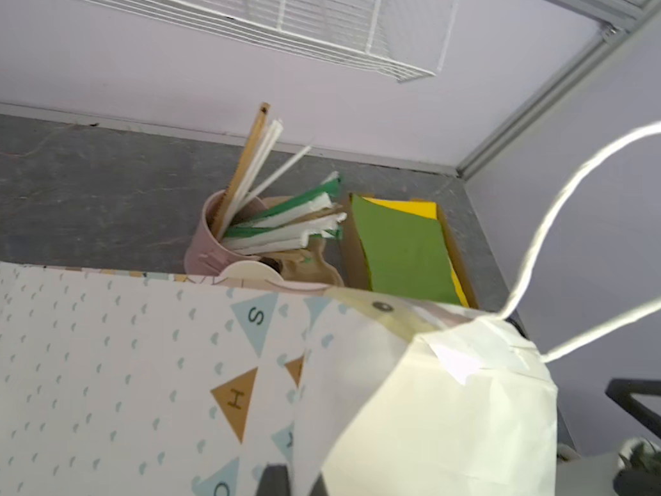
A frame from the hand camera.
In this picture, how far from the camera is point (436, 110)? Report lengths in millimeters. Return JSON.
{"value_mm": 871}
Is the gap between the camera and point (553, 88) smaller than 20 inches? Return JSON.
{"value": false}
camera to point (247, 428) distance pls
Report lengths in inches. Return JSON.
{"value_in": 4.2}
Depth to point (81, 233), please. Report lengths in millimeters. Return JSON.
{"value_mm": 536}
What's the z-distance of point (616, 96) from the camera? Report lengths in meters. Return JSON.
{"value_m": 0.815}
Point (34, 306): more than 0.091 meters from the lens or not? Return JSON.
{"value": true}
